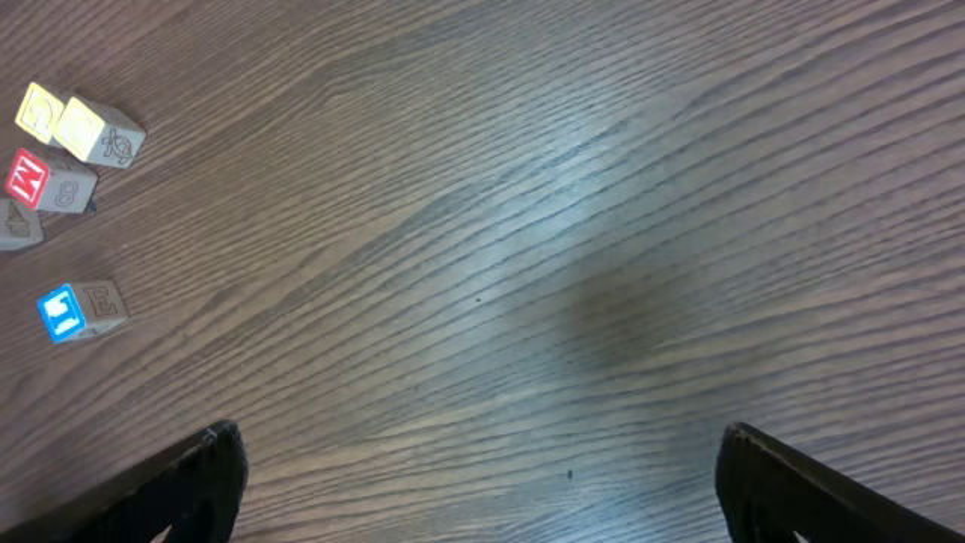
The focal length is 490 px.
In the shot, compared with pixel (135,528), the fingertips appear higher.
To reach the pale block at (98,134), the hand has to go left.
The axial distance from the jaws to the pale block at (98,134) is 9.1 inches.
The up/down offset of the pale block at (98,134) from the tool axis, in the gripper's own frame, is 0.9 inches up.
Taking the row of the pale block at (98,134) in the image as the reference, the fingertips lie below it.
